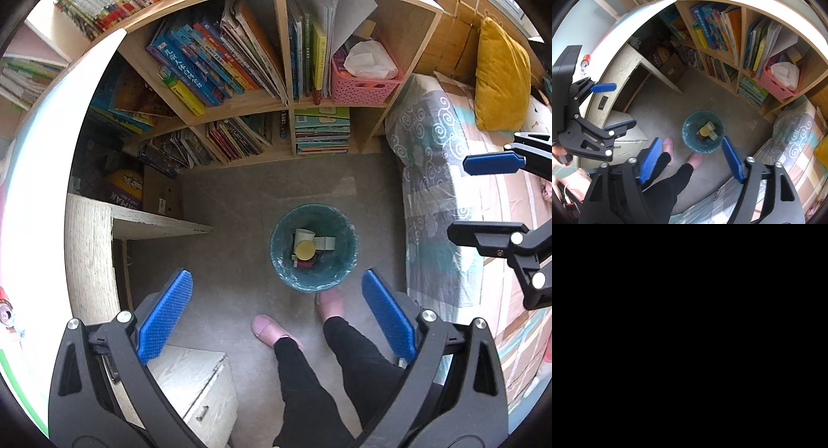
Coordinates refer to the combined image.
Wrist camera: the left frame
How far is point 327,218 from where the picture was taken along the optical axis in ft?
2.129

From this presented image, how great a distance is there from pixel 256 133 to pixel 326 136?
266 mm

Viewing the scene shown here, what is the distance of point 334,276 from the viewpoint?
58.6cm

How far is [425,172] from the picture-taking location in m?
0.515

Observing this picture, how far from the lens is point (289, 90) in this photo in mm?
445

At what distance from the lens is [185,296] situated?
10.1 centimetres

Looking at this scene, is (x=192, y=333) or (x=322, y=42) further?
(x=192, y=333)

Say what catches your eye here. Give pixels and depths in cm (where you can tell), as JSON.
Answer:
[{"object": "pink basket", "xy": [365, 83], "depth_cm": 40.1}, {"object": "teal-lined trash bin", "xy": [280, 253], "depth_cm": 60.4}, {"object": "desk", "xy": [89, 248]}, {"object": "bed", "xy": [438, 193], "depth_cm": 46.2}, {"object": "round yellow lid", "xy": [305, 250], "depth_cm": 75.7}, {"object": "wooden bookshelf", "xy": [289, 106], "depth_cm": 51.6}]

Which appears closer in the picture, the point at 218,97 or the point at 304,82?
the point at 304,82

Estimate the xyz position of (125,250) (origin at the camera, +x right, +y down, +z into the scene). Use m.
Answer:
(-0.704, 0.162, 0.794)

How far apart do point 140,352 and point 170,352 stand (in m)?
0.990

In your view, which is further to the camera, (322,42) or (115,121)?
(115,121)

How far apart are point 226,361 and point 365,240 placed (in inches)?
31.72

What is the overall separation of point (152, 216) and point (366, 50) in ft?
2.197

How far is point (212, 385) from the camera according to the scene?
54.7 centimetres

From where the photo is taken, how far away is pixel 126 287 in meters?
0.776

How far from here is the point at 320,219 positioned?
0.679 meters

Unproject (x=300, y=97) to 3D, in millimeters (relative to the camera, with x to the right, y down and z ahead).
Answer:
(63, -315, 503)
